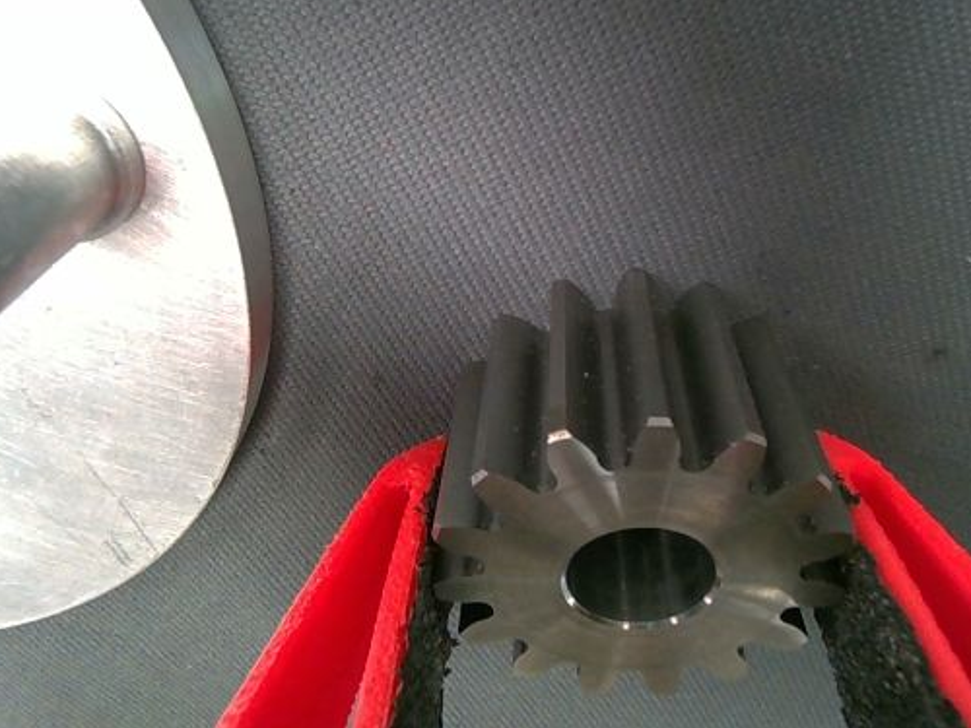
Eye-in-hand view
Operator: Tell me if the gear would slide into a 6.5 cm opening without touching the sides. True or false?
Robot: True
